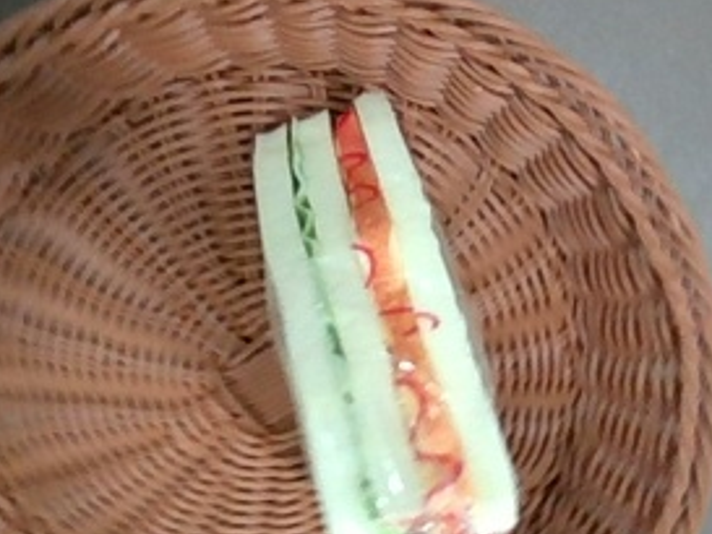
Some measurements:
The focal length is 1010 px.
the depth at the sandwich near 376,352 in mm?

276 mm

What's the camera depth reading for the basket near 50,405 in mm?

368 mm

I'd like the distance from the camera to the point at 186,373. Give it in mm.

362 mm

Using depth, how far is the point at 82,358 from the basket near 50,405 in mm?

22 mm

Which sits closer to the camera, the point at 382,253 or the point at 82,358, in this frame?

the point at 382,253

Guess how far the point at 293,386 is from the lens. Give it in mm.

282 mm

